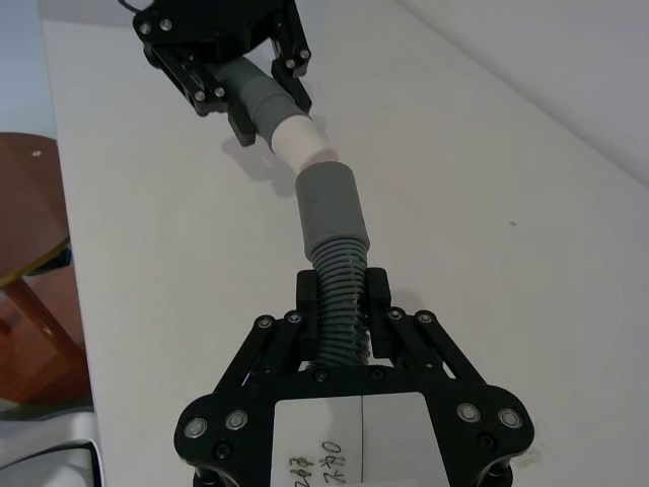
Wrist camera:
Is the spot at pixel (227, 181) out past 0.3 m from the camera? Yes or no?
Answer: yes
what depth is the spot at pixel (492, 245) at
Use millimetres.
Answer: Roughly 315 mm.
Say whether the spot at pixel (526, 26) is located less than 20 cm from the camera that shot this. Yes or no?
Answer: no
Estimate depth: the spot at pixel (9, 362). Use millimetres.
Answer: Maybe 1023 mm.
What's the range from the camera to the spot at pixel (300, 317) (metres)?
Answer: 0.155 m or so.
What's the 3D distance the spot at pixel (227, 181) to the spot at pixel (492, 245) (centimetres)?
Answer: Best guess: 23.1 cm.
